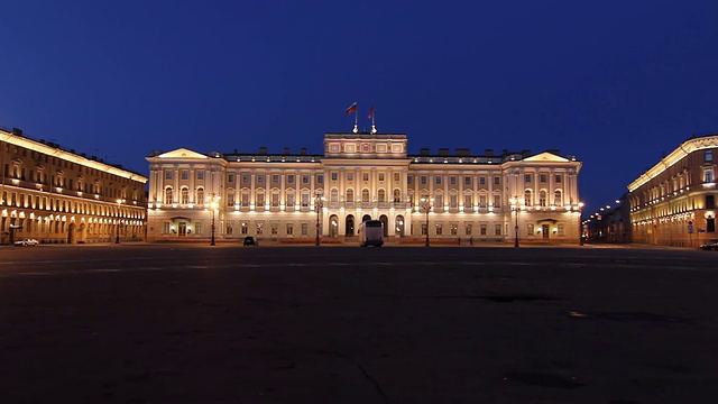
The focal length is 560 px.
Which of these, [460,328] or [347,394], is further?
[460,328]

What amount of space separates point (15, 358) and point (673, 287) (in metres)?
14.9

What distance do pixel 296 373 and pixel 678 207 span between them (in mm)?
85925

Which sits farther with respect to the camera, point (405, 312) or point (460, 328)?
point (405, 312)

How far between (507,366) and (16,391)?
4629 millimetres

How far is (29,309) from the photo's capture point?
386 inches

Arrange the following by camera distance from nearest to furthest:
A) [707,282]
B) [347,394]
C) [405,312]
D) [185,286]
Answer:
[347,394], [405,312], [185,286], [707,282]

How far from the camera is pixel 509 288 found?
14086mm

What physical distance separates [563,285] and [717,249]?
177 ft

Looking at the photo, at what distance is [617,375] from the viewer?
5504 mm

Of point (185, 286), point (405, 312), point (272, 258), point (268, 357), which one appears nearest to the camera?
point (268, 357)

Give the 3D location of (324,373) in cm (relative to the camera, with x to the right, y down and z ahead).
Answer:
(-34, 169, 554)

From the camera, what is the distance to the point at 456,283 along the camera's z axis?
15500mm

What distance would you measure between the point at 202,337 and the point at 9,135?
7379 centimetres

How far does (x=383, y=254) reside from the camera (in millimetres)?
37406

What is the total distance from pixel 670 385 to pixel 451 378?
78.6 inches

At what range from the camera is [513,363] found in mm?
5965

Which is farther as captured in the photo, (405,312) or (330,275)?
(330,275)

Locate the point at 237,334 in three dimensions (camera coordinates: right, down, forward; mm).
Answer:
(-1628, 1778, 7488)

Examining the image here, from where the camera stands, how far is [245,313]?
9.41m

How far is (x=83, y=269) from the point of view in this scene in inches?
810

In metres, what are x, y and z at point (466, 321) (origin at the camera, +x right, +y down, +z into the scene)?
(1.67, 1.86, 8.73)

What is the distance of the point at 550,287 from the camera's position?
47.4ft
